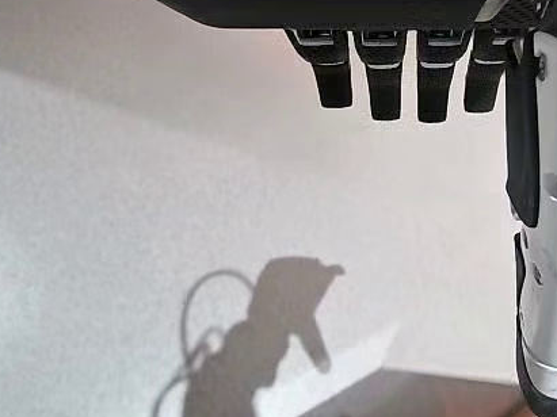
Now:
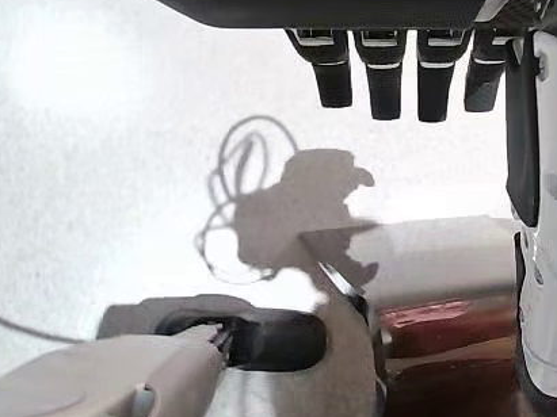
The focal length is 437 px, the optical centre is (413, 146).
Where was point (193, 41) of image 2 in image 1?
[20, 313]
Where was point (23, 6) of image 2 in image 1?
out of view
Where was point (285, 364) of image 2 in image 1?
out of view
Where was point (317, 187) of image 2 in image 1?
out of view
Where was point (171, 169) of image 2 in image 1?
out of view
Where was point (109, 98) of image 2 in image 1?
out of view
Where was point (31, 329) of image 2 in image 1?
out of view
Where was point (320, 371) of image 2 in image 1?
out of view
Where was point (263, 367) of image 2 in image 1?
out of view
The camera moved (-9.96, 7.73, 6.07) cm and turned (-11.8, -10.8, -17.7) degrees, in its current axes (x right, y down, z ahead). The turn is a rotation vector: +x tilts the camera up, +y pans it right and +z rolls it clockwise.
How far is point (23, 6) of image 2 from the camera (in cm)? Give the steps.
Same point in image 1: out of view, so can't triangulate
Depth by eye ≈ 47.8 cm
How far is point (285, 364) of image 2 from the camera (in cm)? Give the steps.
Same point in image 1: out of view, so can't triangulate
Depth by eye ≈ 44.3 cm
